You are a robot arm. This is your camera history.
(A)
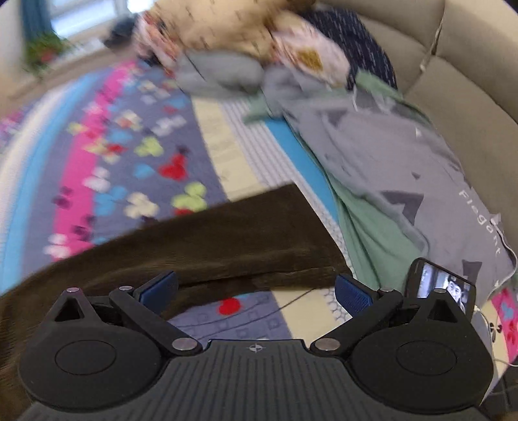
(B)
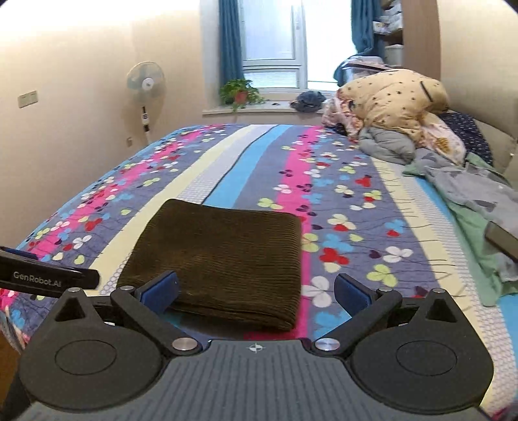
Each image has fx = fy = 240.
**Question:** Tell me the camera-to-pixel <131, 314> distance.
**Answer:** Looking through the camera, pixel <131, 314> is about 0.068 meters away.

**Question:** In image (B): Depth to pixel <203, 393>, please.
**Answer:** The z-distance from the camera to pixel <203, 393> is 0.040 meters.

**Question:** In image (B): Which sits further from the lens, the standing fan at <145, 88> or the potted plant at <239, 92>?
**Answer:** When the potted plant at <239, 92> and the standing fan at <145, 88> are compared by camera distance, the farther is the potted plant.

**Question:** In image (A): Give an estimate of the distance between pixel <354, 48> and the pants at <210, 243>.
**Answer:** Pixel <354, 48> and the pants at <210, 243> sit about 0.743 meters from each other.

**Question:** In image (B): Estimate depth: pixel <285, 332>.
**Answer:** Pixel <285, 332> appears at a camera distance of 0.367 meters.

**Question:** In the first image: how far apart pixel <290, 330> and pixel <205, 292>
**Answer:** As the crow flies, pixel <290, 330> to pixel <205, 292> is 0.141 meters.

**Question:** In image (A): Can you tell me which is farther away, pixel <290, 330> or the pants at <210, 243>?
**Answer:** Of pixel <290, 330> and the pants at <210, 243>, the one farther from the camera is the pants at <210, 243>.

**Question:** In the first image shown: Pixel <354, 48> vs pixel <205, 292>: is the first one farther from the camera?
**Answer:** yes

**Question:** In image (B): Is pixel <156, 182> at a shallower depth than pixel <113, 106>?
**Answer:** yes

